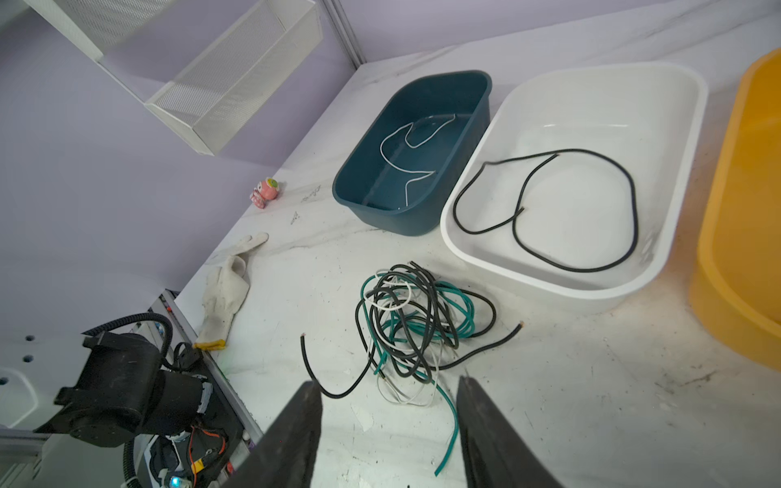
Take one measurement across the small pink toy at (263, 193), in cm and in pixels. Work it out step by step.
True size ≈ 6.1 cm
Opposite edges: (254, 203), (276, 182)
Apparent size = √((276 - 254)² + (203 - 182)²) = 30 px
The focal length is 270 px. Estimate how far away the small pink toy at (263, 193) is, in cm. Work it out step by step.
Depth = focal length · true size / apparent size = 270 · 6.1 / 30 = 54.9 cm
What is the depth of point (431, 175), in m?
0.40
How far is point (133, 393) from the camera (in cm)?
26.9
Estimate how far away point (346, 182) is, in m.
0.40
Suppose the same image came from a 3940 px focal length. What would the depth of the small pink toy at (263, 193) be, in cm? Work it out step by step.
Depth = focal length · true size / apparent size = 3940 · 6.1 / 30 = 801.1 cm
